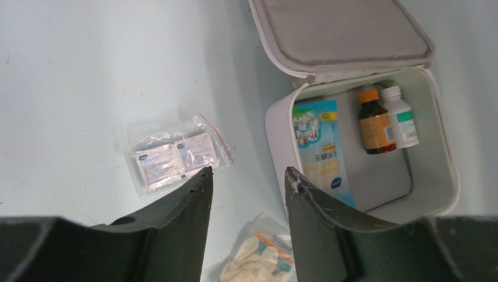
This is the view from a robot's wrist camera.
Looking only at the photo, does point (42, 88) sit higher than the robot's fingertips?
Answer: Yes.
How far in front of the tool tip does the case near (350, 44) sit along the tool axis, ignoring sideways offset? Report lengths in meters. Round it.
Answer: 0.23m forward.
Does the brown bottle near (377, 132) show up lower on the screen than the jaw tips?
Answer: No.
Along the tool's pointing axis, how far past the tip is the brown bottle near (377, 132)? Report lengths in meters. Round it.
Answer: Roughly 0.18m ahead of the tips.
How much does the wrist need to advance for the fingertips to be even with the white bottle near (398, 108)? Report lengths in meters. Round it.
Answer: 0.22m forward.
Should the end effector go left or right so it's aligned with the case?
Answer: It's right for the case.
